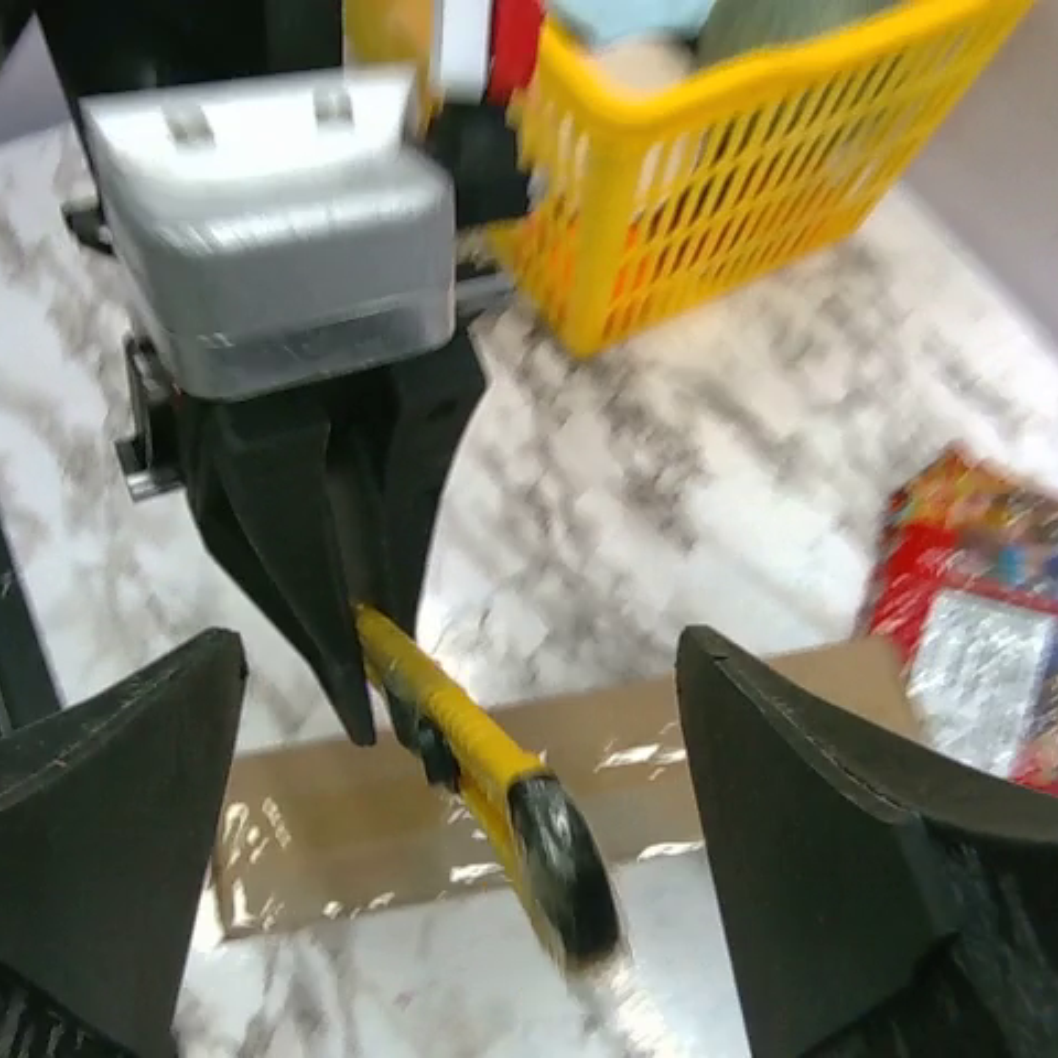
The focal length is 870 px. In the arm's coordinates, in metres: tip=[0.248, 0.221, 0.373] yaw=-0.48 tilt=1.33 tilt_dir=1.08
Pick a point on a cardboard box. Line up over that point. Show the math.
Cardboard box: at (338, 832)
Spot straight below the gripper: (457, 695)
Offset right in the picture ≈ -0.041 m
Offset up in the picture ≈ -0.008 m
Picture right, in the arm's axes = (cos(yaw), sin(yaw)) = (cos(-0.48), sin(-0.48)) = (0.887, -0.462)
Picture up, in the arm's axes = (-sin(yaw), cos(yaw)) = (0.462, 0.887)
Move = offset right × picture right + offset up × picture up = -0.041 × (0.887, -0.462) + (-0.008) × (0.462, 0.887) = (-0.040, 0.012) m
Target = tip + move = (0.248, 0.221) + (-0.040, 0.012) = (0.208, 0.233) m
Length of the move = √((-0.040)² + 0.012²) = 0.042 m
Lined up already (within 0.02 m)? 0.042 ≥ 0.02, so no
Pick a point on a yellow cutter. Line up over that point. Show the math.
Yellow cutter: at (527, 816)
Spot straight below the gripper: (457, 695)
Offset right in the picture ≈ 0.011 m
Offset up in the picture ≈ -0.028 m
Picture right, in the arm's axes = (cos(yaw), sin(yaw)) = (cos(-0.48), sin(-0.48)) = (0.887, -0.462)
Picture up, in the arm's axes = (-sin(yaw), cos(yaw)) = (0.462, 0.887)
Move = offset right × picture right + offset up × picture up = 0.011 × (0.887, -0.462) + (-0.028) × (0.462, 0.887) = (-0.003, -0.030) m
Target = tip + move = (0.248, 0.221) + (-0.003, -0.030) = (0.245, 0.191) m
Length of the move = √((-0.003)² + (-0.030)²) = 0.030 m
Lined up already (within 0.02 m)? 0.030 ≥ 0.02, so no
